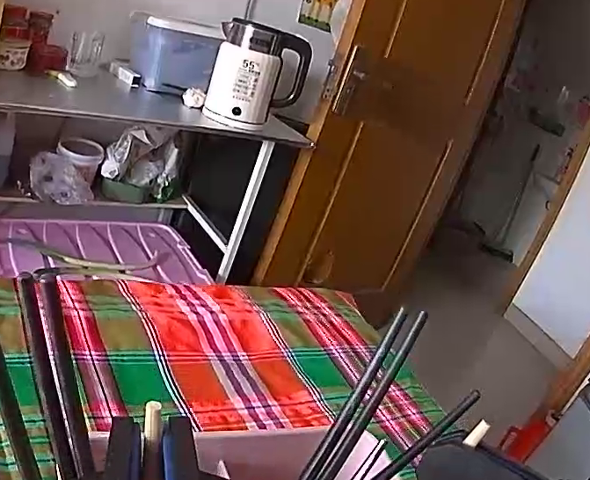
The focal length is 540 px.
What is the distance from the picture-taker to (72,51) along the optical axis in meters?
1.199

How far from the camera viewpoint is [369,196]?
162.3 centimetres

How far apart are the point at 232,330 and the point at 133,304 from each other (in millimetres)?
101

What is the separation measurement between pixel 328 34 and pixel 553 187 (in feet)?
8.810

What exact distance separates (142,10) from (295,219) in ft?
2.333

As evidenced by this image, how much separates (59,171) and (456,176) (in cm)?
136.3

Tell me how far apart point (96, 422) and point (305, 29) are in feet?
5.172

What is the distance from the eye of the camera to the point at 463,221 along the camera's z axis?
12.095ft

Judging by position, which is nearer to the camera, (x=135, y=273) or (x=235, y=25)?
(x=235, y=25)

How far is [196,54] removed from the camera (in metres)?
1.277

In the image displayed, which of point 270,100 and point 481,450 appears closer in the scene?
point 481,450

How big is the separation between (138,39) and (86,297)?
102.2cm

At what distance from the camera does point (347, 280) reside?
1.796 metres

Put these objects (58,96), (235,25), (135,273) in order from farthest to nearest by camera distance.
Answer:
(135,273) → (235,25) → (58,96)

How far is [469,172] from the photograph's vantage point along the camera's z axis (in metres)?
3.512

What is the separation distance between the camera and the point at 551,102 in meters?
3.591

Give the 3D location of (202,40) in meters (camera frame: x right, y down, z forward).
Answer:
(-0.205, -0.493, 1.259)

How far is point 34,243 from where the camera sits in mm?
1196

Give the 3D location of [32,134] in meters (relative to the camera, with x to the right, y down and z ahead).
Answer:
(-0.682, -0.295, 1.302)

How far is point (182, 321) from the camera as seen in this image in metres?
0.497

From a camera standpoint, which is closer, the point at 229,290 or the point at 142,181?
the point at 229,290

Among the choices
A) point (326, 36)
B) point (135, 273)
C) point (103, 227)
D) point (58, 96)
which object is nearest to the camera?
point (58, 96)

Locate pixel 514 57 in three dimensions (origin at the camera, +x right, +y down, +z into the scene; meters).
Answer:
(1.529, -1.213, 3.283)
